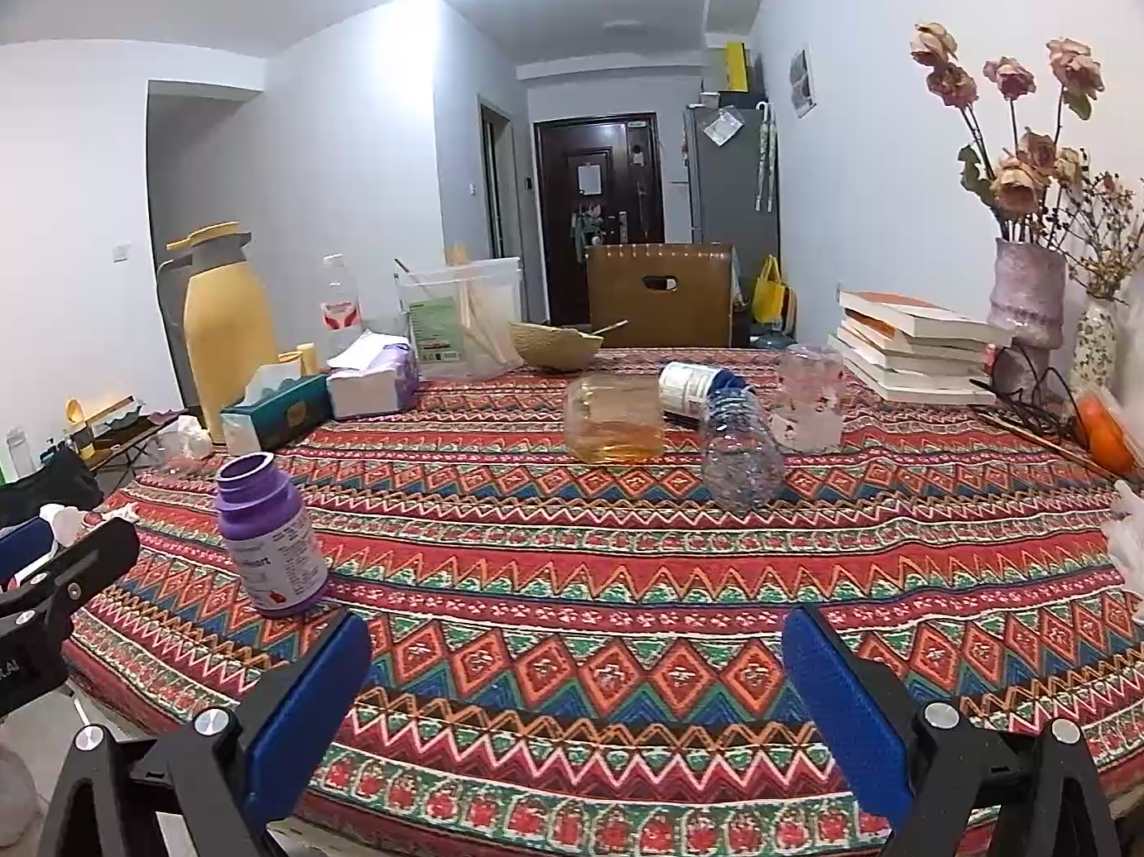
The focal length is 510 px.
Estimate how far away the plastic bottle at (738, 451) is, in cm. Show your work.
True size ≈ 5.8 cm
Endpoints: (702, 451), (780, 451)
Size in the image = 780 − 702 = 78 px
Distance = focal length × true size ÷ size in the image = 510 × 5.8 ÷ 78 = 37.9 cm
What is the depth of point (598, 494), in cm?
40.9
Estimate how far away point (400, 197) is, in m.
2.57
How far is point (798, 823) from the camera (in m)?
0.15
